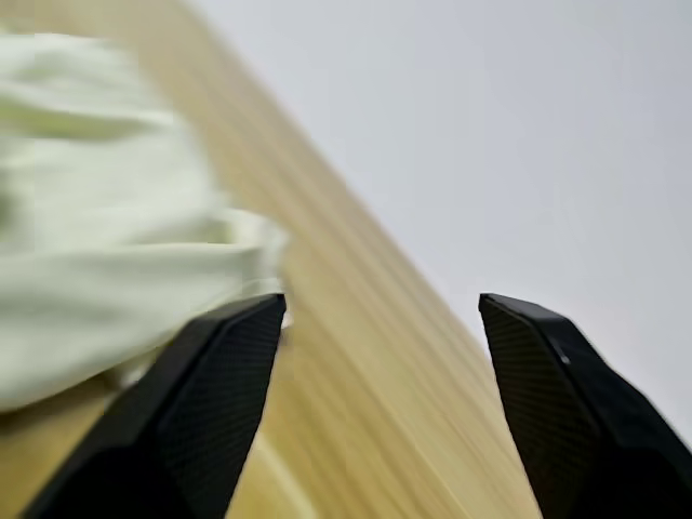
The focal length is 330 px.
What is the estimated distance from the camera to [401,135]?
0.54m

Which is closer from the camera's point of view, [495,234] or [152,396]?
[152,396]

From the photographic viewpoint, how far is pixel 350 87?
55.3cm

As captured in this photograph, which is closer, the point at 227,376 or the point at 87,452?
the point at 87,452

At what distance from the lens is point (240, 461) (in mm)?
76

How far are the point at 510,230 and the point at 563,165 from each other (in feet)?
0.37

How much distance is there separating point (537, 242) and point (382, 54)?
15.30 inches

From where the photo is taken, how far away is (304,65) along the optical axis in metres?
0.57

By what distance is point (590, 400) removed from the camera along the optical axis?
0.06 m

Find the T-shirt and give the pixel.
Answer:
(96, 248)

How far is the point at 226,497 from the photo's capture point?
70 mm

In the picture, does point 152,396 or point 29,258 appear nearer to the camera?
point 152,396

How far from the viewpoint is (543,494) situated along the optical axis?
2.60 inches

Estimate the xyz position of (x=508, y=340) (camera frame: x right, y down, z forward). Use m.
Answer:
(0.038, 0.015, 0.080)

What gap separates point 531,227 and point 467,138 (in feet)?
0.56

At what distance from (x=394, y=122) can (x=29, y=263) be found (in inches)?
20.73

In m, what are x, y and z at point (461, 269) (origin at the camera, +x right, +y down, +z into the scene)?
(0.182, -0.014, 0.546)

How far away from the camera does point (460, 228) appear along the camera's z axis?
537 mm
